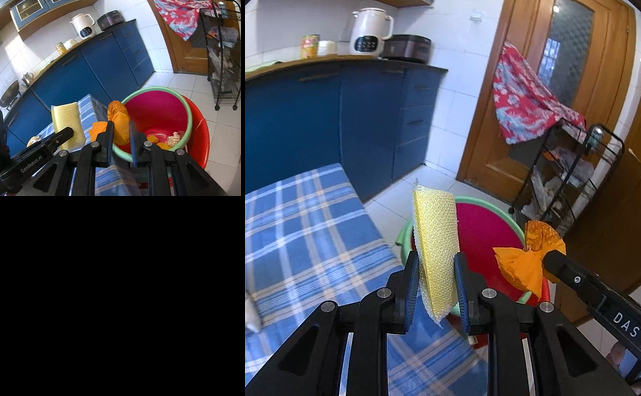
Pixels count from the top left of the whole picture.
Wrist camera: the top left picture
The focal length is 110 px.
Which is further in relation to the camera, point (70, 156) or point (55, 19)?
point (55, 19)

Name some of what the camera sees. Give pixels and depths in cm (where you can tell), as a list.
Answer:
- red basin [200,138]: 20.5 cm
- bin [158,115]: 40.2 cm
- orange crumpled wrapper [119,121]: 12.2 cm
- black wire cart [225,55]

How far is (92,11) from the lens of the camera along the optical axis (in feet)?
3.63

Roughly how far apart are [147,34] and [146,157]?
129.8cm

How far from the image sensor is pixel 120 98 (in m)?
1.09

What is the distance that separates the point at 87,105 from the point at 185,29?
90.9 cm

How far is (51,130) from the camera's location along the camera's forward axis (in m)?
0.42

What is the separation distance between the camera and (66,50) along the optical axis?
78.1 cm

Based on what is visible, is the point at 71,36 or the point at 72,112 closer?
the point at 72,112

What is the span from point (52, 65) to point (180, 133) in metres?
0.84

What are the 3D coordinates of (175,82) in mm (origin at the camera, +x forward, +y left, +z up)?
(1071, -623, 173)

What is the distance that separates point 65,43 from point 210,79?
4.980ft

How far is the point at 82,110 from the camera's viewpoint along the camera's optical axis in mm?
421

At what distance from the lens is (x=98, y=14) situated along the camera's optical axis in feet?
3.92

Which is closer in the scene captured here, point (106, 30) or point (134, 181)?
point (134, 181)

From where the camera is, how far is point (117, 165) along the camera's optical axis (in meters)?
0.20

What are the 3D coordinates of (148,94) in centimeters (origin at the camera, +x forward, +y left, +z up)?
(36.2, -9.7, 1.2)

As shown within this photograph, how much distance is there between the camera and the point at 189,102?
285mm
